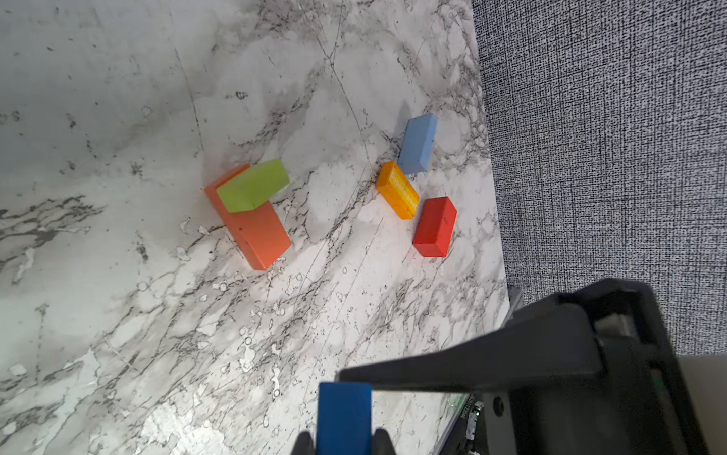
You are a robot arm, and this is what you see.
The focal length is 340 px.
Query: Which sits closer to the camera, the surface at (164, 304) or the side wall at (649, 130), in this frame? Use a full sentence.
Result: Between the surface at (164, 304) and the side wall at (649, 130), the lens is nearest to the surface at (164, 304).
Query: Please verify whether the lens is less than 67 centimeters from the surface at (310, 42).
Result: yes
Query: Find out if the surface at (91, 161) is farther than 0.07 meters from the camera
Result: yes
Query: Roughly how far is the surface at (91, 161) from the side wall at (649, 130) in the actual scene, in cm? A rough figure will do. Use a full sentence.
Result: Measured in 3D, the distance from the surface at (91, 161) to the side wall at (649, 130) is 67 centimeters.
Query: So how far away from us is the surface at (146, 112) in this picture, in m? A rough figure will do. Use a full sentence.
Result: The estimated depth of the surface at (146, 112) from the camera is 0.18 meters.
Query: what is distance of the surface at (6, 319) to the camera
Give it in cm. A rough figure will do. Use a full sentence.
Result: The surface at (6, 319) is at a depth of 13 centimeters.
